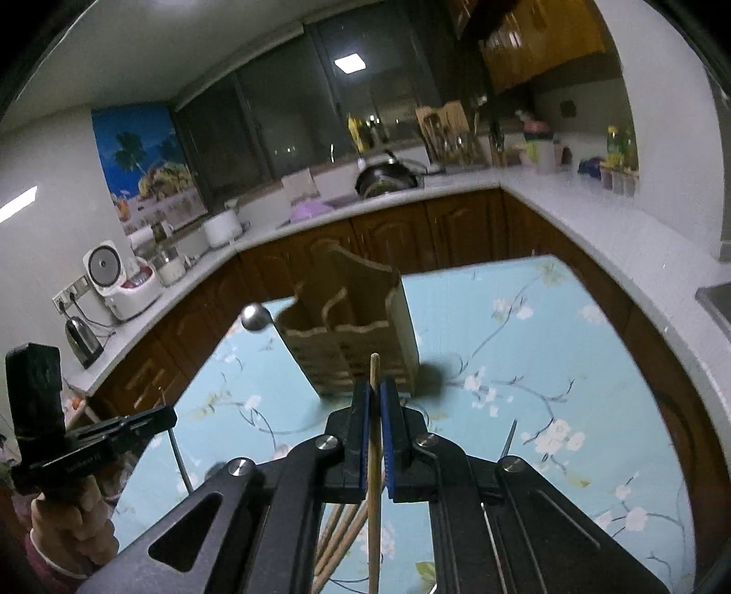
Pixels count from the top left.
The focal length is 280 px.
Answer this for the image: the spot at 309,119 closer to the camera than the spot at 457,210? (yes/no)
No
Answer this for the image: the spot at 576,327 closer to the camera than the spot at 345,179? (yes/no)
Yes
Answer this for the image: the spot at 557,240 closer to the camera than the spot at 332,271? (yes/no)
No
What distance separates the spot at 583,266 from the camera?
44.6 centimeters
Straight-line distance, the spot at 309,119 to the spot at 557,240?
162.0 centimeters
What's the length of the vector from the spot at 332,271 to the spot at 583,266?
49.6 centimeters
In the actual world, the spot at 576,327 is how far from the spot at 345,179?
150.7 centimeters
